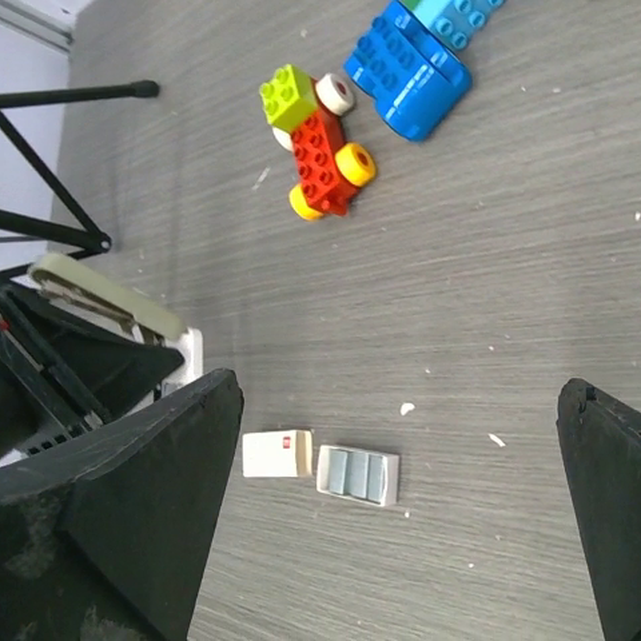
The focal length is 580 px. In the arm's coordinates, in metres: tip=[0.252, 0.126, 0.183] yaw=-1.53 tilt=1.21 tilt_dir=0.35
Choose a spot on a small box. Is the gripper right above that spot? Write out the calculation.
Small box: at (277, 450)
Going straight down, the gripper lands at: (618, 417)
Gap right in the image: about -0.229 m
Gap up in the image: about -0.018 m
Image right, in the arm's axes = (cos(yaw), sin(yaw)) = (cos(-1.53), sin(-1.53)) = (0.041, -0.999)
Image up, in the arm's axes = (-sin(yaw), cos(yaw)) = (0.999, 0.041)
Move = gap right * image right + gap up * image up = -0.229 * (0.041, -0.999) + (-0.018) * (0.999, 0.041) = (-0.027, 0.228) m
Goal = tip + move = (0.252, 0.126) + (-0.027, 0.228) = (0.225, 0.354) m
Length of the move = sqrt((-0.027)^2 + 0.228^2) = 0.230 m
Lined up (within 0.02 m)? 0.230 >= 0.02, so no
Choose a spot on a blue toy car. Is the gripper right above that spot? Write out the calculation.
Blue toy car: at (402, 66)
Going straight down, the gripper lands at: (618, 417)
Gap right in the image: about -0.096 m
Gap up in the image: about 0.206 m
Image right, in the arm's axes = (cos(yaw), sin(yaw)) = (cos(-1.53), sin(-1.53)) = (0.041, -0.999)
Image up, in the arm's axes = (-sin(yaw), cos(yaw)) = (0.999, 0.041)
Move = gap right * image right + gap up * image up = -0.096 * (0.041, -0.999) + 0.206 * (0.999, 0.041) = (0.202, 0.104) m
Goal = tip + move = (0.252, 0.126) + (0.202, 0.104) = (0.454, 0.230) m
Length of the move = sqrt(0.202^2 + 0.104^2) = 0.227 m
Lined up (within 0.02 m)? 0.227 >= 0.02, so no
